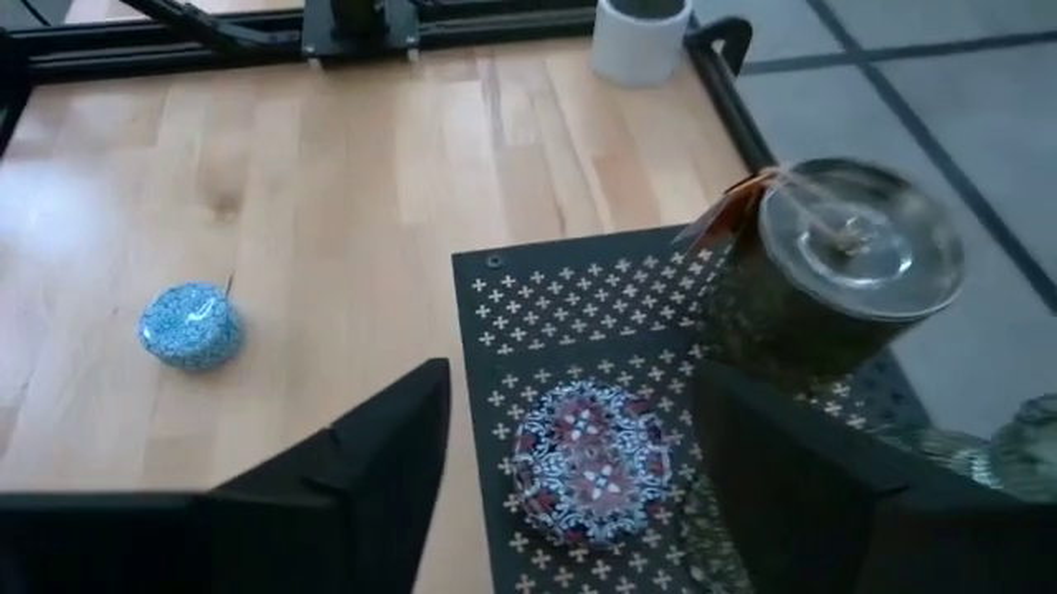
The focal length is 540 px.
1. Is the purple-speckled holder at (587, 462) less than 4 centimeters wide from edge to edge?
Nope.
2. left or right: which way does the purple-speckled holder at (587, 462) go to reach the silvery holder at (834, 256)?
Right.
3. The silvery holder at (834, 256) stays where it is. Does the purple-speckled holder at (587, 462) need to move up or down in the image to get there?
Up.
